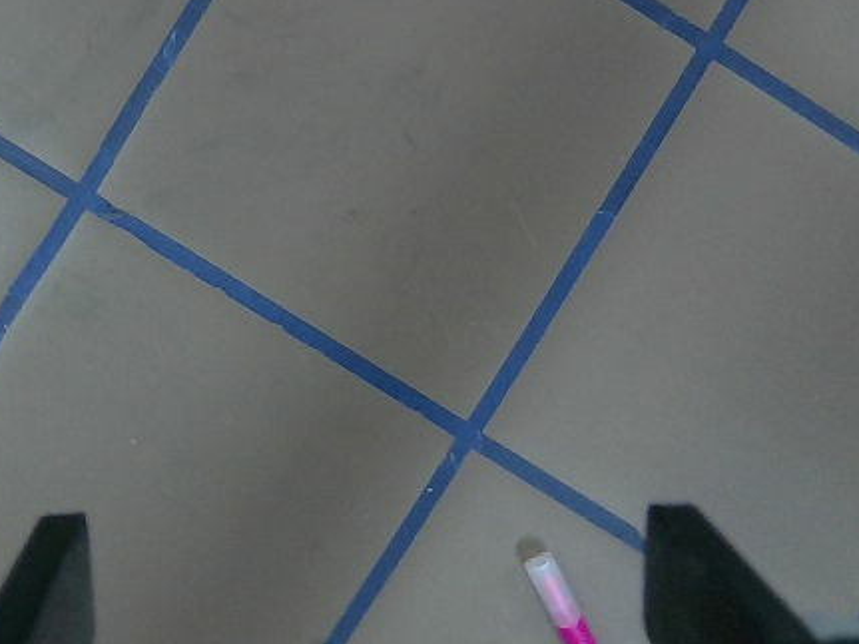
Which direction along each gripper axis, and how far, to get the fingertips on the pink pen seen at (543, 571)?
[A] 0.117 m to the right, 0.171 m up and 0.304 m forward [B] 0.117 m to the left, 0.171 m down and 0.304 m forward [C] 0.117 m to the left, 0.171 m up and 0.304 m forward [D] 0.117 m to the right, 0.171 m down and 0.304 m forward
D

